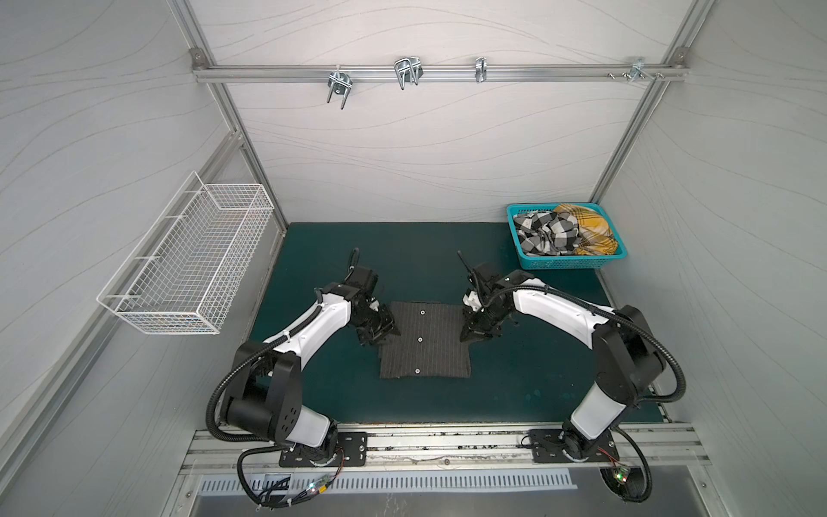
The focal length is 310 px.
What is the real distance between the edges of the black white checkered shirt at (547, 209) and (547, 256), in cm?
17.0
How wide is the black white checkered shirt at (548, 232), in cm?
19.9
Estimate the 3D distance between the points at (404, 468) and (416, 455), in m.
0.038
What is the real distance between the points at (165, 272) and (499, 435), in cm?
84.4
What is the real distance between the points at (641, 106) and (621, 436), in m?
0.886
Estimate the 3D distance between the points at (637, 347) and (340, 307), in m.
0.512
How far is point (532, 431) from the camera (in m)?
0.774
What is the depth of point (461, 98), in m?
0.901
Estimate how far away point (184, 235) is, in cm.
71.0
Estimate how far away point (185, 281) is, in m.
0.689
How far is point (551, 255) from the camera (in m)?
1.074
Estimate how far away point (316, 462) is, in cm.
68.3
